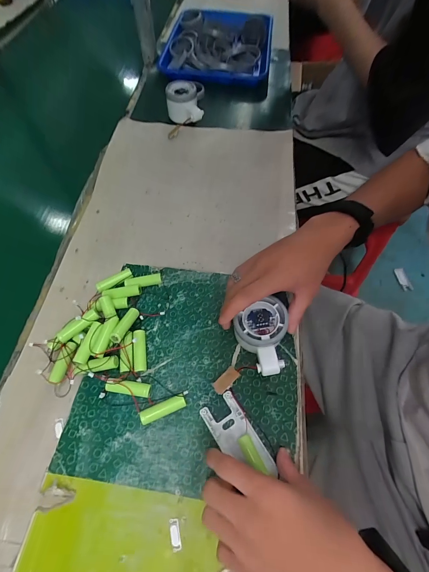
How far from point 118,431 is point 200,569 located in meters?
0.140

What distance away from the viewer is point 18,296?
0.642 meters

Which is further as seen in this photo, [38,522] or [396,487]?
[396,487]

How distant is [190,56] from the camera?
1.982 feet

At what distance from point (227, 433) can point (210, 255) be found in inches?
9.02

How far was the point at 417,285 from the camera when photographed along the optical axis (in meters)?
1.185

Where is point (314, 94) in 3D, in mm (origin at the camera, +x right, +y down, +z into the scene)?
(278, -532, 769)

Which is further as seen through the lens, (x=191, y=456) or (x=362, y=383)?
(x=362, y=383)

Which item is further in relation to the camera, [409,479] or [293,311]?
[409,479]

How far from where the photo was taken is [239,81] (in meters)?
0.613

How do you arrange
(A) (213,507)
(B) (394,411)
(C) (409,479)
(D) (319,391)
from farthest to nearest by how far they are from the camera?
1. (D) (319,391)
2. (B) (394,411)
3. (C) (409,479)
4. (A) (213,507)

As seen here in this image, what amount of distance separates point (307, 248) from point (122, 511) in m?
0.317

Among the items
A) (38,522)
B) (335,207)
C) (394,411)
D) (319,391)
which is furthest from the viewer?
(319,391)

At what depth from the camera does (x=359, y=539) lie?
19.9 cm

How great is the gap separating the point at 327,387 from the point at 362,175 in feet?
1.566

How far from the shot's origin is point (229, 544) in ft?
0.697

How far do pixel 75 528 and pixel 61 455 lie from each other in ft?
0.208

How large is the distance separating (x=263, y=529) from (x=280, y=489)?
29mm

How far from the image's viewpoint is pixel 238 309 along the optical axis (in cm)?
28.2

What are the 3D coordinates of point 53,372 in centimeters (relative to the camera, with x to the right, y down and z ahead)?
(-17.5, 9.4, 30.0)

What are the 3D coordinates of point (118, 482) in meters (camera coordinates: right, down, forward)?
(-0.094, 0.194, 0.273)

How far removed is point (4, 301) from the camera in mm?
628

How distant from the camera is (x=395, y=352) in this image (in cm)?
45.9
